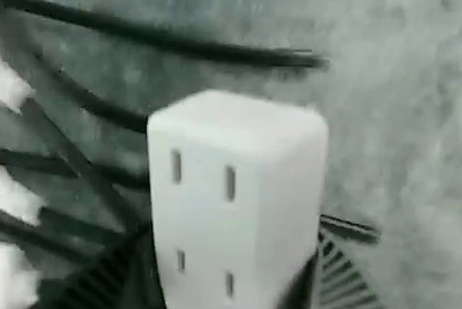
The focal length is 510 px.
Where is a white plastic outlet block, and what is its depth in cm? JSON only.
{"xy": [237, 162], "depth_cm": 10.0}
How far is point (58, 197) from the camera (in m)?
0.174
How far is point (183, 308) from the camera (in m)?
0.126
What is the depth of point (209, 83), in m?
0.153
